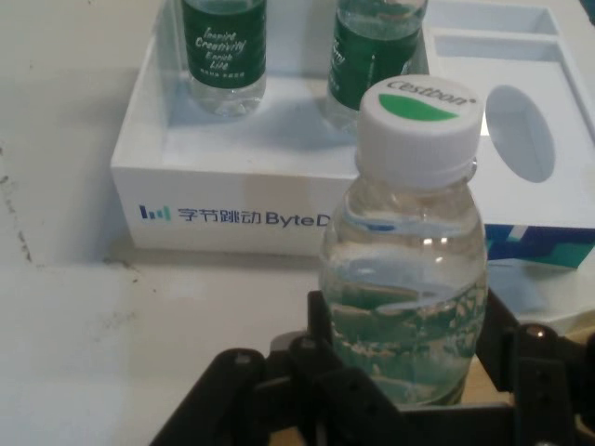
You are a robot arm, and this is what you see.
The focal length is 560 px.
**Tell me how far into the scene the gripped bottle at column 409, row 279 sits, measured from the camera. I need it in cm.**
That's 15.4 centimeters.

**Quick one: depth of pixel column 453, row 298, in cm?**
Approximately 15.6 centimeters.

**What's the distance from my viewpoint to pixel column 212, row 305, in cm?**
Depth: 35.1 centimeters.

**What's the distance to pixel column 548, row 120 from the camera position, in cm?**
Around 36.7 centimeters.

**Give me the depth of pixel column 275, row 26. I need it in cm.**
46.2 centimeters.

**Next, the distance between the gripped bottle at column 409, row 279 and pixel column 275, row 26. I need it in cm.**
Approximately 35.8 centimeters.

